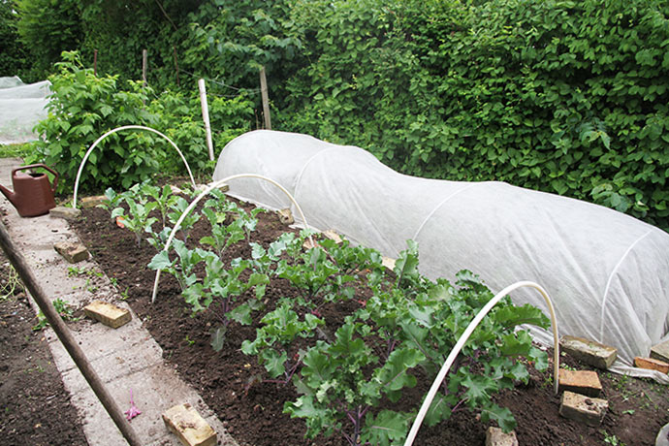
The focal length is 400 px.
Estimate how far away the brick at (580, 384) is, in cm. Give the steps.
Edges: (558, 382), (602, 385)
Actual size ~ 23.8 cm
Size in the image = sqrt((602 - 558)**2 + (385 - 382)**2) = 44 px
Distance = focal length * actual size / size in the image = 400 * 23.8 / 44 = 216.4 cm
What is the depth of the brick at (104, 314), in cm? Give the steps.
Edges: (85, 305), (129, 322)
Actual size ~ 32.1 cm
Size in the image = sqrt((129 - 85)**2 + (322 - 305)**2) = 47 px
Distance = focal length * actual size / size in the image = 400 * 32.1 / 47 = 273.2 cm
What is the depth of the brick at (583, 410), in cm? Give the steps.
Edges: (560, 403), (606, 413)
Actual size ~ 24.3 cm
Size in the image = sqrt((606 - 560)**2 + (413 - 403)**2) = 47 px
Distance = focal length * actual size / size in the image = 400 * 24.3 / 47 = 206.8 cm
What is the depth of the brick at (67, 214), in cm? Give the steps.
Edges: (49, 211), (80, 215)
Actual size ~ 33.5 cm
Size in the image = sqrt((80 - 49)**2 + (215 - 211)**2) = 31 px
Distance = focal length * actual size / size in the image = 400 * 33.5 / 31 = 432.3 cm
